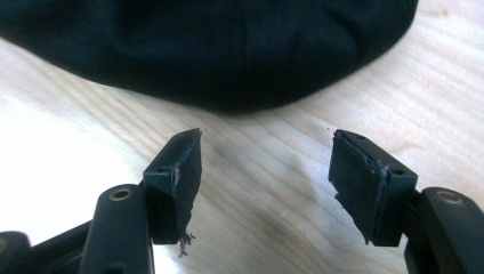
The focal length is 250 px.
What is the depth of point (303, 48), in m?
0.095
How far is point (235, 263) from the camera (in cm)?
11.6
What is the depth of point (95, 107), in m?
0.131
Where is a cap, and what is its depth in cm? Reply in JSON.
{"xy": [218, 47], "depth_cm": 8.8}
